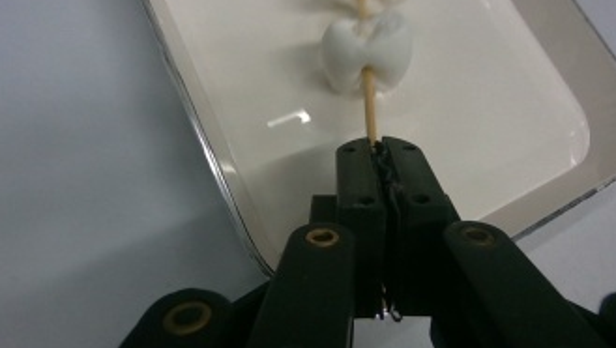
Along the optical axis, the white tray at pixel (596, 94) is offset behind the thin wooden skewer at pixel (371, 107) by 42 mm.
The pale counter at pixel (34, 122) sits 109 mm from the camera.
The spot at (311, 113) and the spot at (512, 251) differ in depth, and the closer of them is the spot at (512, 251).
